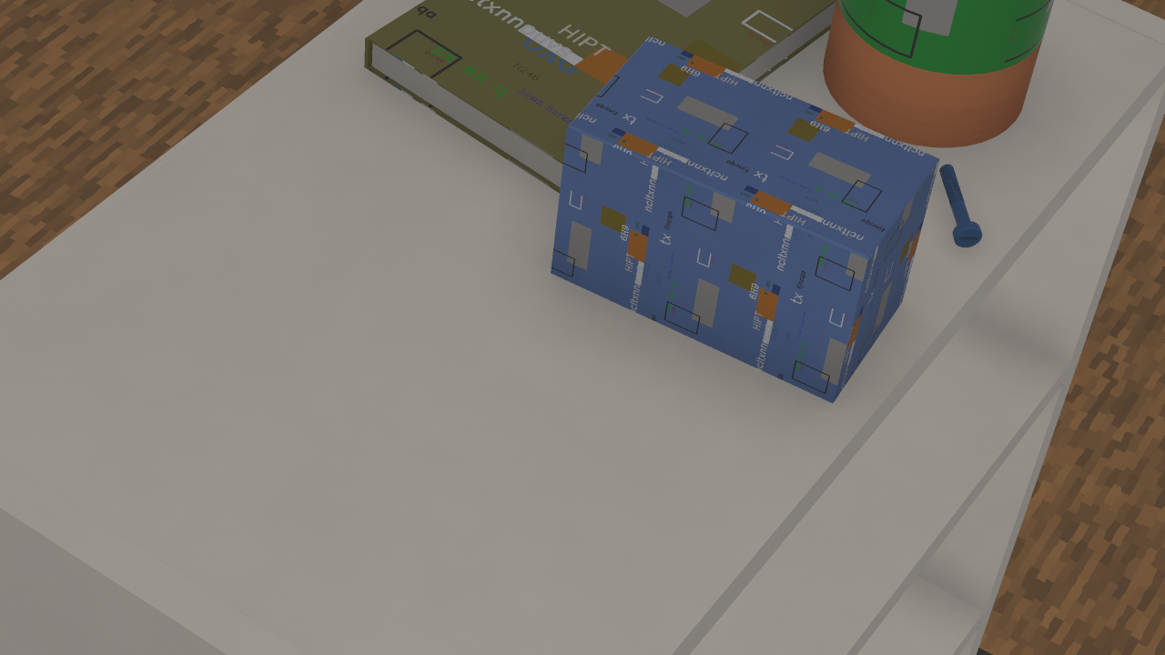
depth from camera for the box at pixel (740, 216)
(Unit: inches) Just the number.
33.9
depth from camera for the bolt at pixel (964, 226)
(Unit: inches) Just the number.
37.7
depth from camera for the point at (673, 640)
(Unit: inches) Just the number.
32.1
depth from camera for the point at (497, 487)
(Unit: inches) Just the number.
33.7
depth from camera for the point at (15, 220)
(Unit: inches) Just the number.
110.8
